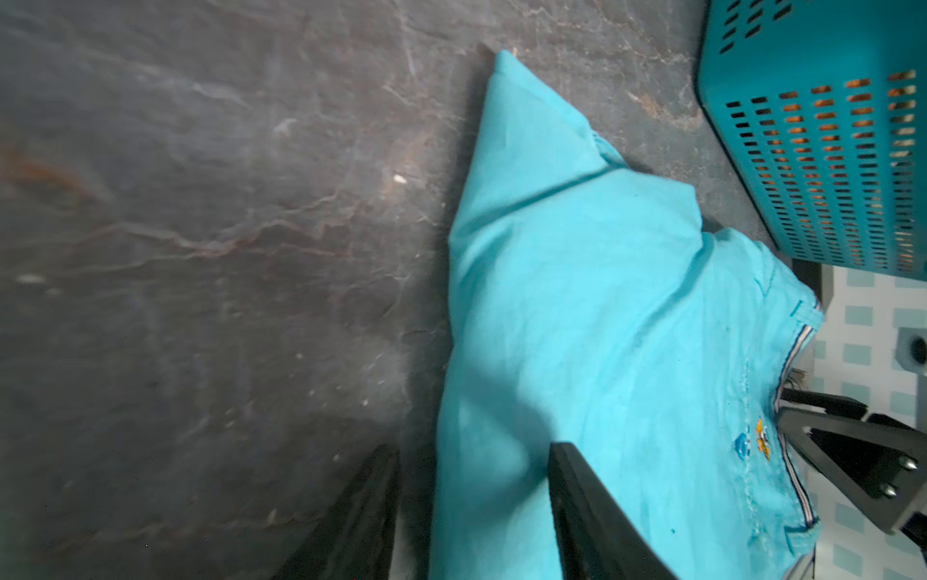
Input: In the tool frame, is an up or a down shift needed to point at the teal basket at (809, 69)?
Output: Up
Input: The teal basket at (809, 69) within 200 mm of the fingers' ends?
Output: No
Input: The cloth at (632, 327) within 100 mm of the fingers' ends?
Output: Yes
